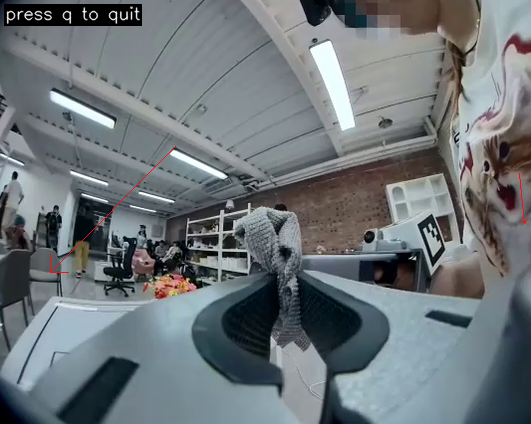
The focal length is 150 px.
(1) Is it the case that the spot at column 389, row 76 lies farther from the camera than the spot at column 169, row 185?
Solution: No
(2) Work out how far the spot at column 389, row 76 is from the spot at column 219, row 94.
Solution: 2.25 metres
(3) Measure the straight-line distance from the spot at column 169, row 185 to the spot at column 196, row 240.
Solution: 2.02 metres
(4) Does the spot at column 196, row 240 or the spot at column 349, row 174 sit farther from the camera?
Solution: The spot at column 196, row 240
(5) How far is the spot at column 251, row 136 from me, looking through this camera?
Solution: 2.47 metres
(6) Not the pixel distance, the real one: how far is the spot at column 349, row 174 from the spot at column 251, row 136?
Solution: 2.05 metres
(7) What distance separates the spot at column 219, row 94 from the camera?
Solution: 1.64 metres
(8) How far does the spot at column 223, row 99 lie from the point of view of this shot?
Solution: 1.71 metres
